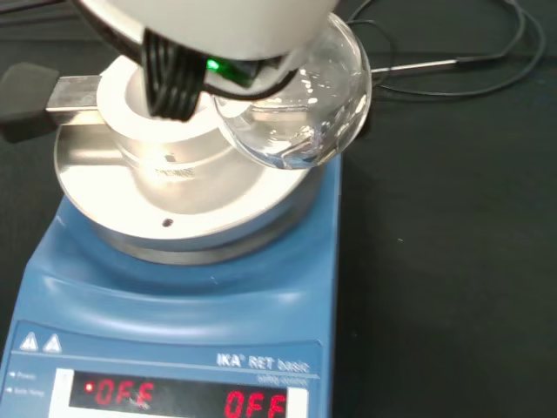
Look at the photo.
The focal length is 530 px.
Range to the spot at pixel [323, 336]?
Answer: ~24.7 centimetres
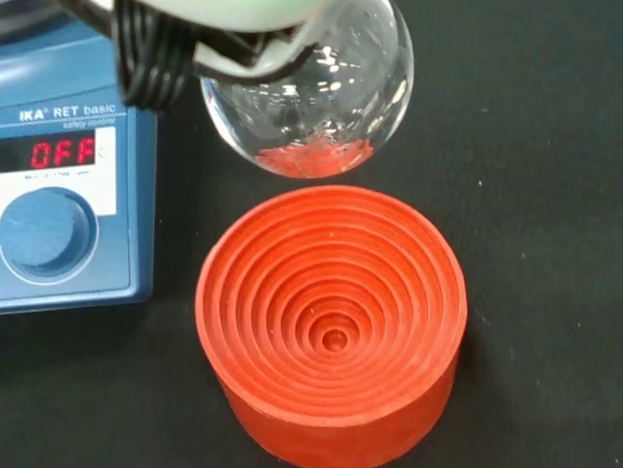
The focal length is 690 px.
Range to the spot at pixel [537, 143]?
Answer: ~34.1 centimetres
